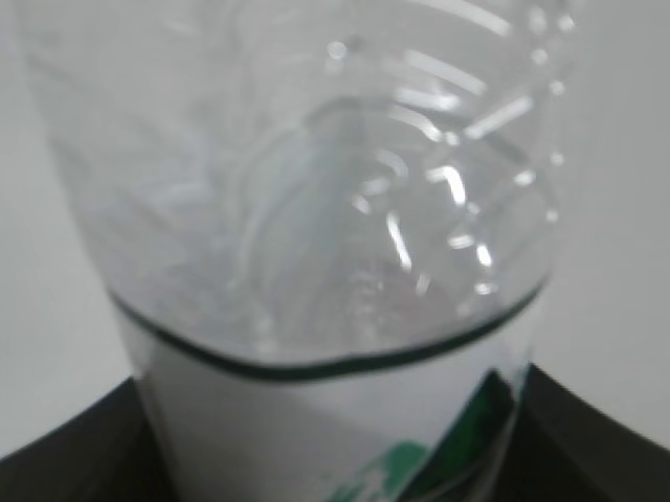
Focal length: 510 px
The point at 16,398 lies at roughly 0.180 m from the camera.
